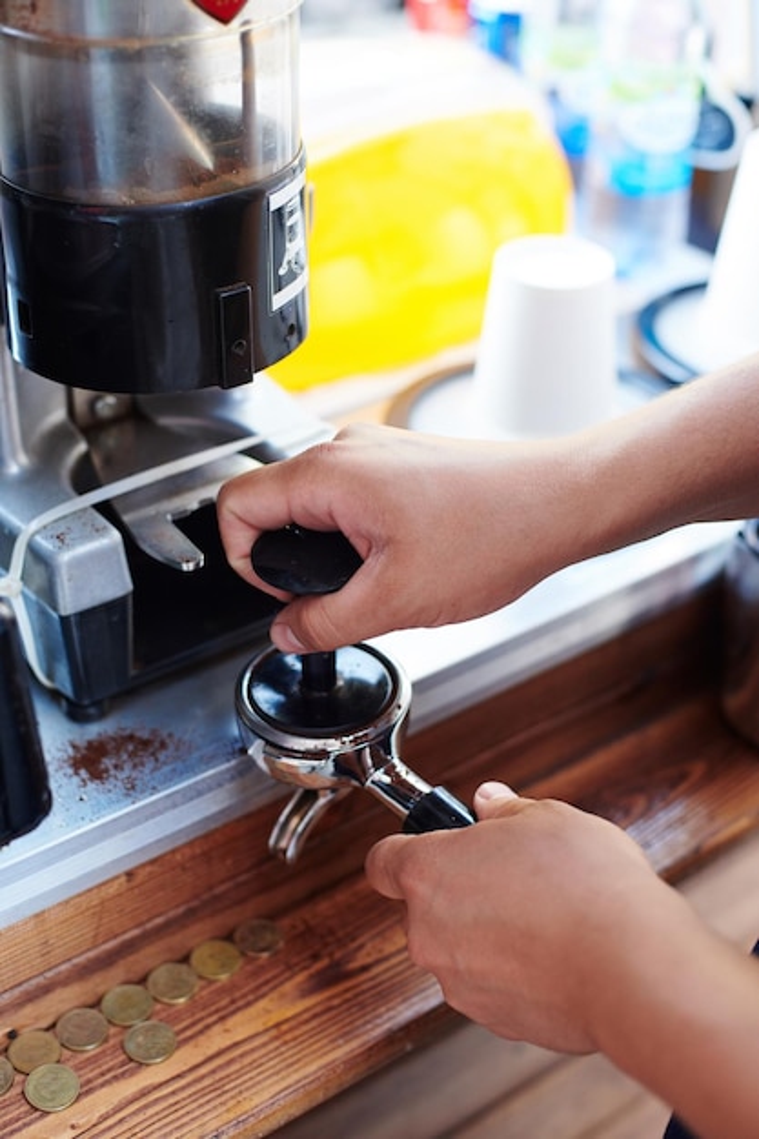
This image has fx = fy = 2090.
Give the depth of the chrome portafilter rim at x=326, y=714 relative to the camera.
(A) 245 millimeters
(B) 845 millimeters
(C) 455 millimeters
B

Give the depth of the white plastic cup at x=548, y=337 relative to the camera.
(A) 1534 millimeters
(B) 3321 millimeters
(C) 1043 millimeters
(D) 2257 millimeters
C

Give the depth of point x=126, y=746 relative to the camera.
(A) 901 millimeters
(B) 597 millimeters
A

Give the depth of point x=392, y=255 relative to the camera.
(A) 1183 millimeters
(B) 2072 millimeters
A

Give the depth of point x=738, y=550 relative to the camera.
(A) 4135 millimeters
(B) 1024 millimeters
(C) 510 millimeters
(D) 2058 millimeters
B

